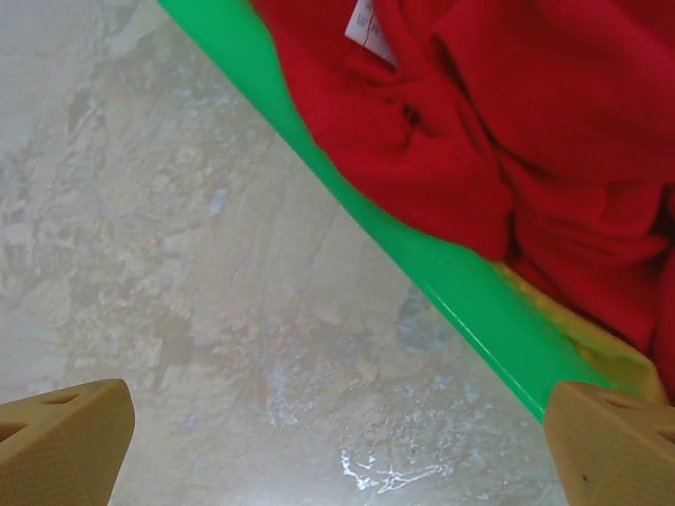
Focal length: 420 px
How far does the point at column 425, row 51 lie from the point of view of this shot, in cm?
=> around 11.1 cm
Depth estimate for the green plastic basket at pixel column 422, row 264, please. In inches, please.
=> around 4.1 in
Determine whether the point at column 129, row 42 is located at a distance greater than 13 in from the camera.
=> no
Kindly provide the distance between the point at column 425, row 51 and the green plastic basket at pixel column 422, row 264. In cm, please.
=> around 5.7 cm
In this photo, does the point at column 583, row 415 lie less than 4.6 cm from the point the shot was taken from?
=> no
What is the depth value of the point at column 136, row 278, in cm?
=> around 22.6 cm
